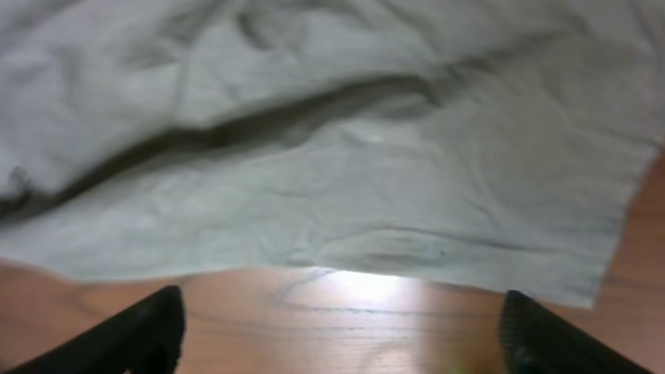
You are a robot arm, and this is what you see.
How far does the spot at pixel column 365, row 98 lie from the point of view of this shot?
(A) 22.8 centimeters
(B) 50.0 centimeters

A

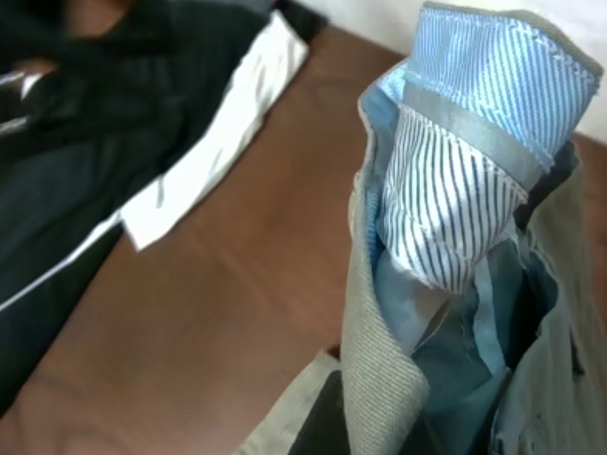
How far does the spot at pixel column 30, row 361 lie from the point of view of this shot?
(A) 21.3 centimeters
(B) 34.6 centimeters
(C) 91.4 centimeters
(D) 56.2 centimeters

D

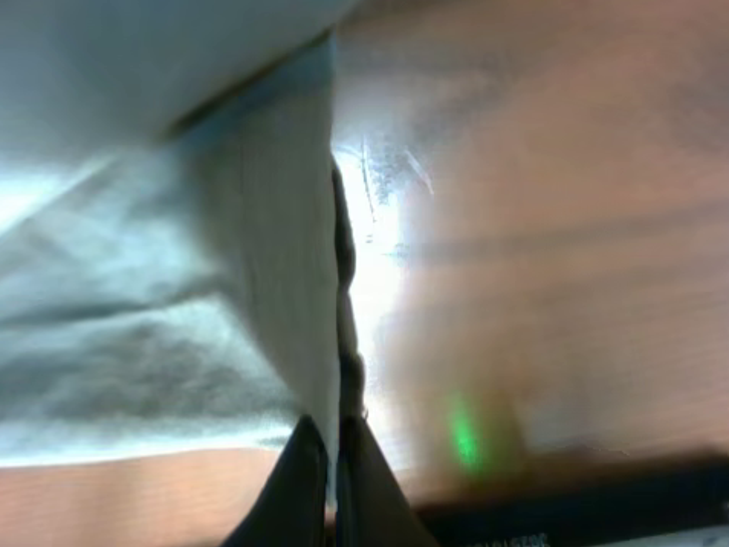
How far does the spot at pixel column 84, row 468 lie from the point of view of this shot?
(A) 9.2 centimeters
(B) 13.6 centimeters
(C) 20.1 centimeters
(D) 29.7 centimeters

C

